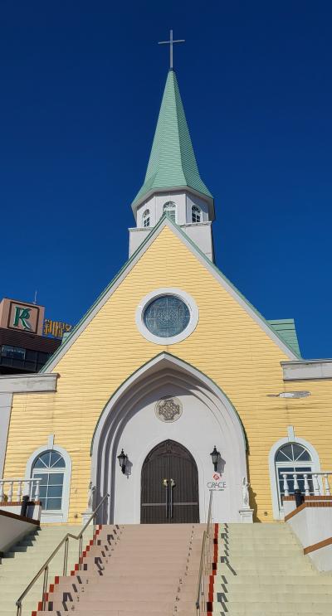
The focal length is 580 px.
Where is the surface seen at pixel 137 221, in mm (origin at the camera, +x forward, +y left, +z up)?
(27203, 1336, 4027)

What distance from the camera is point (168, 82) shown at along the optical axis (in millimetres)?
32219

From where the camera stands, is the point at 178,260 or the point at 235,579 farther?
the point at 178,260

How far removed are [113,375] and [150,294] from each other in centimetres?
312

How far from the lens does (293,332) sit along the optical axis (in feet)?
67.2

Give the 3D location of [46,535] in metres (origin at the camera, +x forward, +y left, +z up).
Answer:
(14.57, 2.98, -5.68)

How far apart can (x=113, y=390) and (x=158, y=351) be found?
1.89 metres

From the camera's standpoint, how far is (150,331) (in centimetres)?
1945

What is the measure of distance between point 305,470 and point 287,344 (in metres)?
3.87

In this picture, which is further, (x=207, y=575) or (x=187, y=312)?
(x=187, y=312)

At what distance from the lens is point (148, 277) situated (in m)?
20.3

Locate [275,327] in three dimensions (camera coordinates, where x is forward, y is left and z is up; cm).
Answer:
(2088, -394, -71)

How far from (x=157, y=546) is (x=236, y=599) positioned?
3159mm

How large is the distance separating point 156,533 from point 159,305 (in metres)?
8.11

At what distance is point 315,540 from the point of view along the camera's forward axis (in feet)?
39.1

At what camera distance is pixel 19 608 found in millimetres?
8898

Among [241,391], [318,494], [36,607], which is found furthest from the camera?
[241,391]

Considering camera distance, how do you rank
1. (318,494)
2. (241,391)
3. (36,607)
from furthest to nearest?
(241,391), (318,494), (36,607)

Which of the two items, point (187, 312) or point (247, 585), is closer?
point (247, 585)

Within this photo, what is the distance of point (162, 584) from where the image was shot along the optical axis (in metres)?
10.8

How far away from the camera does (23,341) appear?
160 ft

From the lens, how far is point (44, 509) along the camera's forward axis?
17391 mm

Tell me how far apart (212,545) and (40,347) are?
38776 mm
